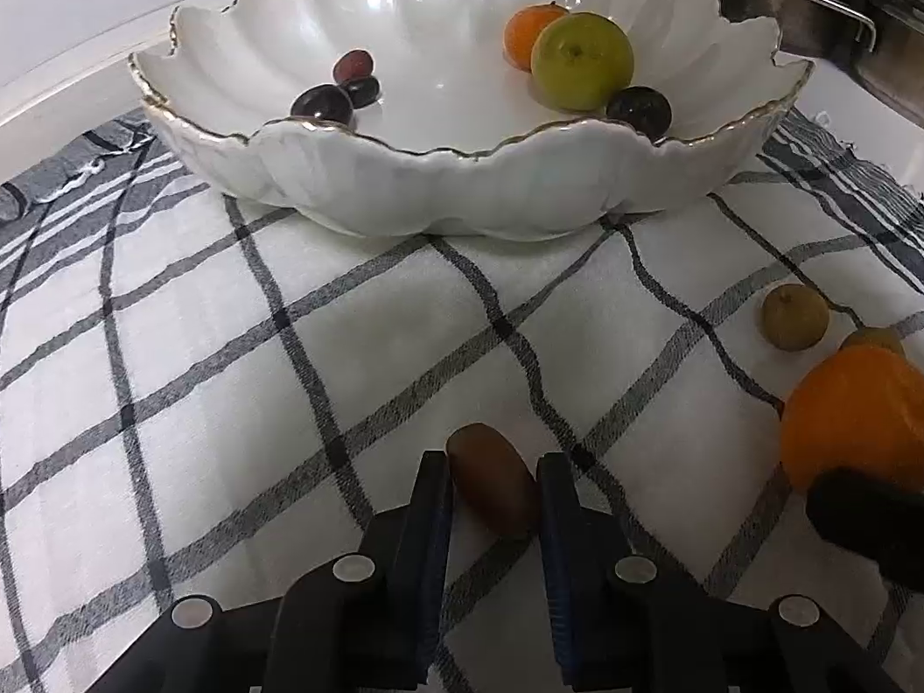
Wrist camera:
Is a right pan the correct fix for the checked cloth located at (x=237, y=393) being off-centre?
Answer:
no
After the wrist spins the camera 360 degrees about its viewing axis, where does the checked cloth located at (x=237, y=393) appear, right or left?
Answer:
left
